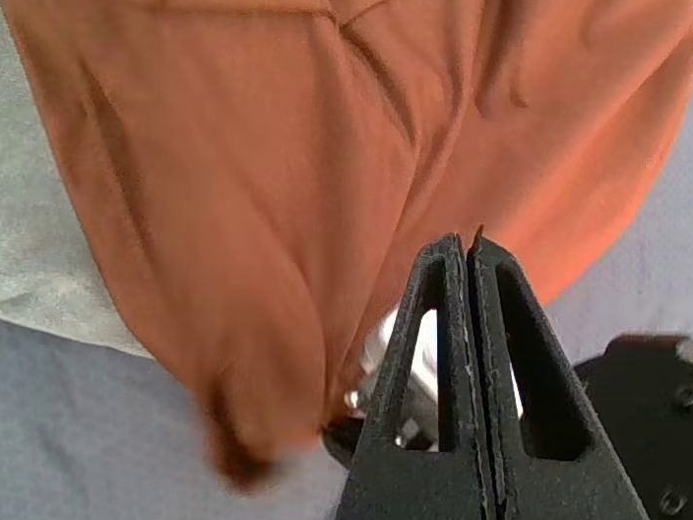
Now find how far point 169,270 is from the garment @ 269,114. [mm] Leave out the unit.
82
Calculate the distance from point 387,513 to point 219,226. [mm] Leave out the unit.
223
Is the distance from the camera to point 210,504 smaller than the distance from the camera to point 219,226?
no
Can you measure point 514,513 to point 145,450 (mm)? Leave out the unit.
283
